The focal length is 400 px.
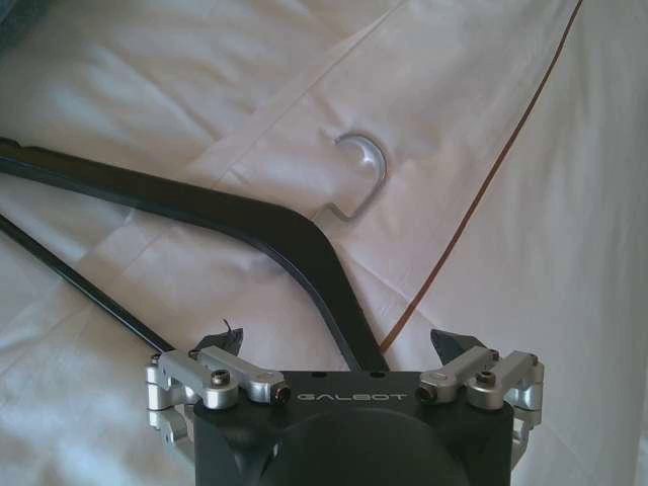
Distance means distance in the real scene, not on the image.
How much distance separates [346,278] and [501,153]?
214 millimetres

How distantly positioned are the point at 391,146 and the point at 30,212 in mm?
273

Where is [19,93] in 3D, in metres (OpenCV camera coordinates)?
(-0.204, -0.104, 0.268)

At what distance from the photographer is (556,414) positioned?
1.128 feet

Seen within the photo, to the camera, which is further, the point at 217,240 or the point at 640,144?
the point at 640,144

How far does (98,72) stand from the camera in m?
0.29

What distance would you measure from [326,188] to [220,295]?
0.12 meters

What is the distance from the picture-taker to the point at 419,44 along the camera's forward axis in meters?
0.40

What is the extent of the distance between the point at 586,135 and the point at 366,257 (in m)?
0.33

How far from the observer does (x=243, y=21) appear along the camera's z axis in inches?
13.42

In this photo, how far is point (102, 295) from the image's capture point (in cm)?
24.5

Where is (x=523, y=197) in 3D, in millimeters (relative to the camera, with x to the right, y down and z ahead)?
(199, -46, 381)

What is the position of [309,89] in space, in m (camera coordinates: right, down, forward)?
(-0.008, -0.134, 0.340)

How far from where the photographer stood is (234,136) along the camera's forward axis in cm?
30.8

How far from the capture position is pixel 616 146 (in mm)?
461

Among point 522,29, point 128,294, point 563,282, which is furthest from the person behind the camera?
point 522,29

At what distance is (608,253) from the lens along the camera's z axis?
1.336ft

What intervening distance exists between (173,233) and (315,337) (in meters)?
0.12

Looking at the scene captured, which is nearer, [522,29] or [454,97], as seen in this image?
[454,97]

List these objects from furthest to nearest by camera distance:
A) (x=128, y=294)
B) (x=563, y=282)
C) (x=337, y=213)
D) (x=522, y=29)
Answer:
(x=522, y=29) → (x=563, y=282) → (x=337, y=213) → (x=128, y=294)

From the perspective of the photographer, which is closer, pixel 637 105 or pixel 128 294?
pixel 128 294

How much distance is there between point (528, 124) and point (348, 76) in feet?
0.66

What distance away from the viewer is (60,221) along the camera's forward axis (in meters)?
0.26
